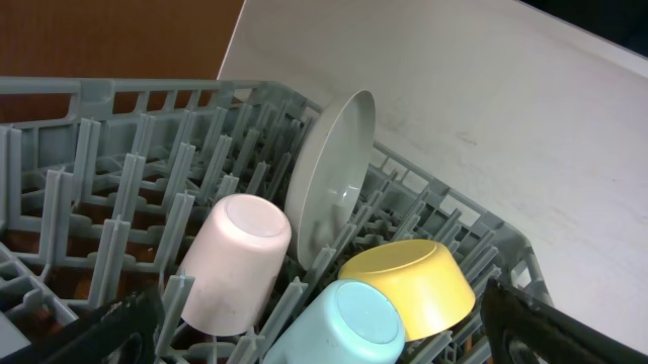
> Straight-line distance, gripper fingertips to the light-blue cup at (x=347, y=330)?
The gap between the jaw tips and the light-blue cup at (x=347, y=330) is about 10.2 cm.
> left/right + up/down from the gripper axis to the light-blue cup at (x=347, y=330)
The alignment correction needed for the light-blue cup at (x=347, y=330) in the gripper frame is 1.4 cm right and 8.3 cm down.
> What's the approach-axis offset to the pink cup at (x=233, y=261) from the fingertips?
The fingertips would draw level with the pink cup at (x=233, y=261) after a forward move of 9.8 cm.
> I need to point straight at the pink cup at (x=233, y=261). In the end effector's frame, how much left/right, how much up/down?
The alignment correction needed for the pink cup at (x=233, y=261) in the gripper's frame is 5.9 cm left and 6.8 cm down.
